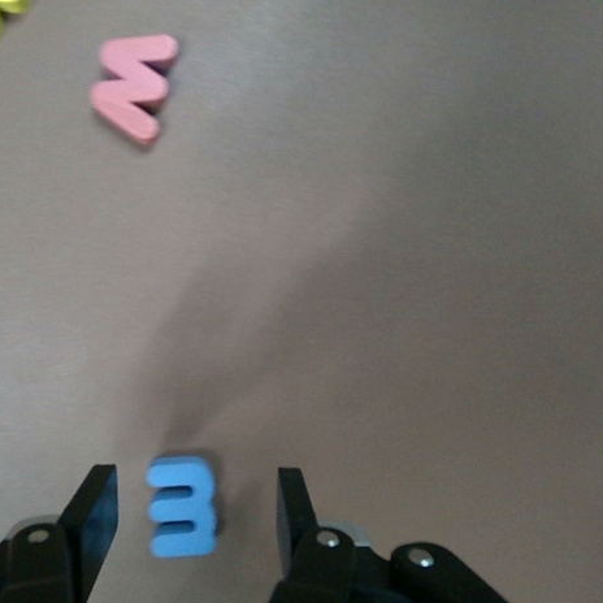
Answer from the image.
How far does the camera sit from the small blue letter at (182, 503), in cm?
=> About 18.7 cm
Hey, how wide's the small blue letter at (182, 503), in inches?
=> About 1.0 in
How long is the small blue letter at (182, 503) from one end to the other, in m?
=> About 0.038 m
